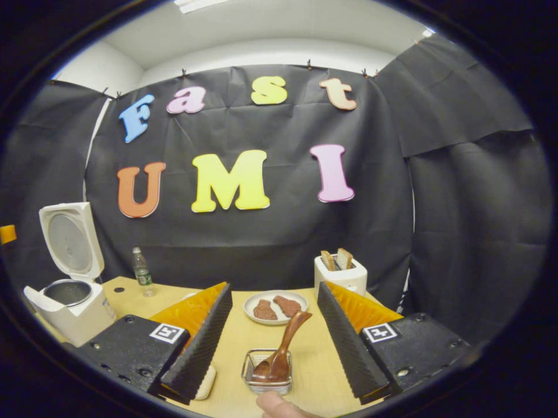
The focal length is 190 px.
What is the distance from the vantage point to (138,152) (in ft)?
2.386

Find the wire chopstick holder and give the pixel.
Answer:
(267, 371)

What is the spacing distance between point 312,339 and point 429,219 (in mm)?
760

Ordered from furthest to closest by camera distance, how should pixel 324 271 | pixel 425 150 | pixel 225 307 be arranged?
pixel 425 150
pixel 324 271
pixel 225 307

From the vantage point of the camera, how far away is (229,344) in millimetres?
315

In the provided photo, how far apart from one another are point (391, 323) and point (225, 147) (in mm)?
876

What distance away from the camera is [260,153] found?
31.35 inches

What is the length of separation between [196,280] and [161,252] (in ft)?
0.740

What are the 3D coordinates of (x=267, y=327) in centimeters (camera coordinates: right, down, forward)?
(-2.7, 35.5, 39.9)

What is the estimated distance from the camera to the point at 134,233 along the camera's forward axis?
27.60 inches

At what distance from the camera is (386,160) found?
2.594 feet

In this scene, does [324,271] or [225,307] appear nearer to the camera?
[225,307]

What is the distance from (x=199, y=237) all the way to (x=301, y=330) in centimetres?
59.0

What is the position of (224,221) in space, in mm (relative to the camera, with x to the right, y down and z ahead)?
(-233, 60, 766)

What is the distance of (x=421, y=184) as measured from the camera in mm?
693

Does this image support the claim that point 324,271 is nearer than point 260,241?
Yes

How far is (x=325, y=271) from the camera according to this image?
44.2 centimetres

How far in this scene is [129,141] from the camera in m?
0.713
